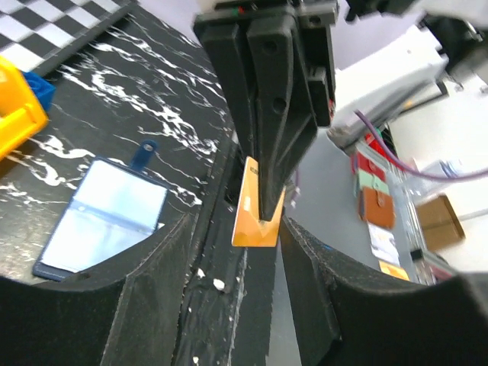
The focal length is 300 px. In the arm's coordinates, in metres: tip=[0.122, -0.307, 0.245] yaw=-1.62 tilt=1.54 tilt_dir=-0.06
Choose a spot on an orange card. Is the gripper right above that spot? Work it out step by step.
Orange card: pixel (253, 232)
Going straight down, the gripper lands at: (115, 320)
Gap right in the picture ≈ 0.034 m
Gap up in the picture ≈ 0.021 m
Picture right, in the arm's axes = (cos(yaw), sin(yaw)) = (cos(-1.62), sin(-1.62)) = (-0.049, -0.999)
Picture up, in the arm's axes = (-sin(yaw), cos(yaw)) = (0.999, -0.049)
Move = gap right · picture right + gap up · picture up = 0.034 · (-0.049, -0.999) + 0.021 · (0.999, -0.049) = (0.019, -0.035) m
New position = tip + move = (0.122, -0.307) + (0.019, -0.035) = (0.141, -0.342) m
Length of the move = √(0.019² + (-0.035)²) = 0.040 m
Lined up (within 0.02 m)? 0.040 ≥ 0.02, so no
